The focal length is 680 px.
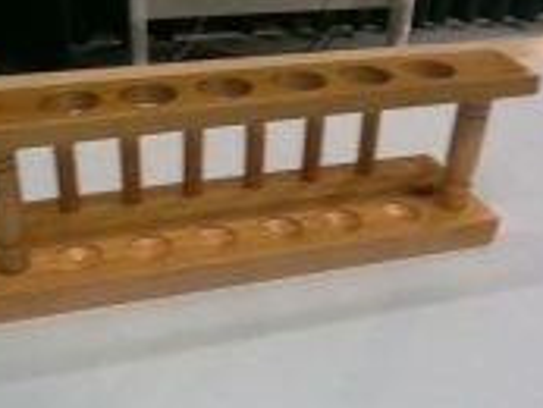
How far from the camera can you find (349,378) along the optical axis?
25.6cm

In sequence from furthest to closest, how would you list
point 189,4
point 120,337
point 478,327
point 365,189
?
point 189,4 > point 365,189 > point 478,327 > point 120,337

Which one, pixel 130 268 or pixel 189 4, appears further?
pixel 189 4

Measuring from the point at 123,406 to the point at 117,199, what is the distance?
0.375ft

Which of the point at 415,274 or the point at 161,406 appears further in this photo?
the point at 415,274

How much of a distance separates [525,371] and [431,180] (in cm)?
11.9

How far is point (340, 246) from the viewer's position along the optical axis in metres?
0.308

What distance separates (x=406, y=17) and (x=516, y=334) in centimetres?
175.0

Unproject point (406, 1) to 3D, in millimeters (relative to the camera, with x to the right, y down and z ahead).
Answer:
(362, -548, 1892)

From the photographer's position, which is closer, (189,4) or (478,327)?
(478,327)

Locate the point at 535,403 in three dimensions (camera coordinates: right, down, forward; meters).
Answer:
(0.095, 0.072, 0.252)

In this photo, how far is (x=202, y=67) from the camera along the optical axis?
0.555 m

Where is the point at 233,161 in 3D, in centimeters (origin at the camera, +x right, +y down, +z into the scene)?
(-2.2, -2.4, 39.1)

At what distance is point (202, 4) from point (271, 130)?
4.753 ft

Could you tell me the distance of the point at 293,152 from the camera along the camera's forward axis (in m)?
0.406

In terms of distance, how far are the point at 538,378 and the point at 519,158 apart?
0.603 ft

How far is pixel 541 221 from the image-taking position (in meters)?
0.359

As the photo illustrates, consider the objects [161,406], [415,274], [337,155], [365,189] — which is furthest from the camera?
[337,155]

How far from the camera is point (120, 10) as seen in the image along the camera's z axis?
224.2 cm

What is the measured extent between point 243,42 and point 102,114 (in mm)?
2098

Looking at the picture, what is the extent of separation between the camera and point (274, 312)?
28.4 centimetres

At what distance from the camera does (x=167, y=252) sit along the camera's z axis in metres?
0.293

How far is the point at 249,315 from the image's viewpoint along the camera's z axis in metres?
0.282
